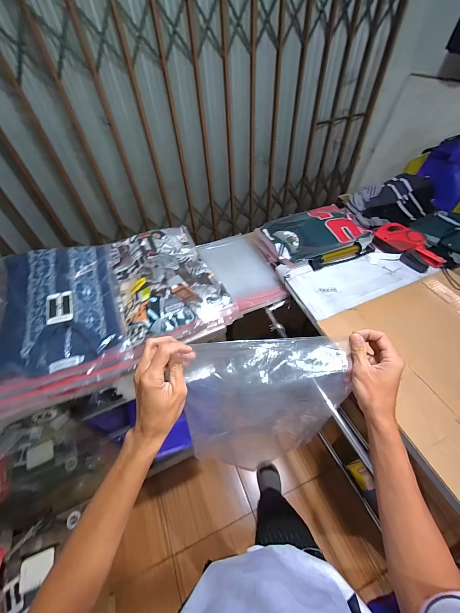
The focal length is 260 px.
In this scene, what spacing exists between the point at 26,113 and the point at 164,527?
201.4cm

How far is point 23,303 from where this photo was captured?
24.16 inches

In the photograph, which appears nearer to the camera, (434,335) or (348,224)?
(434,335)

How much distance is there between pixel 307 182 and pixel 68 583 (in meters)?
2.237

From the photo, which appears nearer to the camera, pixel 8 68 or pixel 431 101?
pixel 8 68

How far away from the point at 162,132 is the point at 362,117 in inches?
53.39

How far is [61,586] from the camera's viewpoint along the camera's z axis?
0.300m

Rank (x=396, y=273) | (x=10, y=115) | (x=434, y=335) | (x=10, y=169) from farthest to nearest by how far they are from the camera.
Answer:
(x=10, y=169)
(x=10, y=115)
(x=396, y=273)
(x=434, y=335)

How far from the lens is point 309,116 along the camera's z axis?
1.652 meters

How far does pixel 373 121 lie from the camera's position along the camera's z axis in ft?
5.747

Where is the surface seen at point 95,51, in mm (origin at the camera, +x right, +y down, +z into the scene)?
(-575, -1096, 1125)

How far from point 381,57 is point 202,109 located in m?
1.129

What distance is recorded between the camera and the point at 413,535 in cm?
34.3

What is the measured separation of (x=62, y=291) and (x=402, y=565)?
0.786 metres

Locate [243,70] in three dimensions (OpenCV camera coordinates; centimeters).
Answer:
(6.9, -124.8, 138.6)

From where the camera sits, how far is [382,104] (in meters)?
1.652

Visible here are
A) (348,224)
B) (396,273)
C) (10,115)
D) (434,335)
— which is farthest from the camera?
(10,115)

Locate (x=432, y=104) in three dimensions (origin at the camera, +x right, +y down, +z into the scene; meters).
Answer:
(1.121, -1.116, 1.450)

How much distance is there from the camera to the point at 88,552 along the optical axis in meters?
0.317

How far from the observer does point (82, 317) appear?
609mm

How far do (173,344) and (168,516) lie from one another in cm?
131.0

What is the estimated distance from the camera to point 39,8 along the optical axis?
1.008m

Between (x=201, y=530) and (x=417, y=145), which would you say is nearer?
(x=201, y=530)
